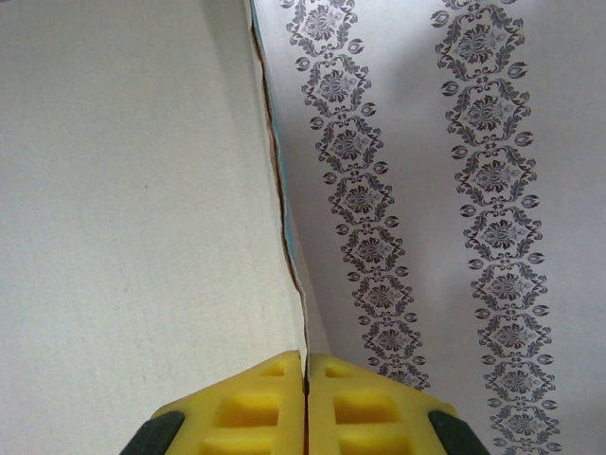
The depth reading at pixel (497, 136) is 0.343 metres.
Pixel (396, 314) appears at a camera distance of 0.437 metres.
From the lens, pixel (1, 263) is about 0.149 metres away.
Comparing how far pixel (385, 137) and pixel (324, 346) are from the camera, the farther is pixel (324, 346).
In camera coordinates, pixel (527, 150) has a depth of 0.339 metres.
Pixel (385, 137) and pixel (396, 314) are 0.203 metres apart.
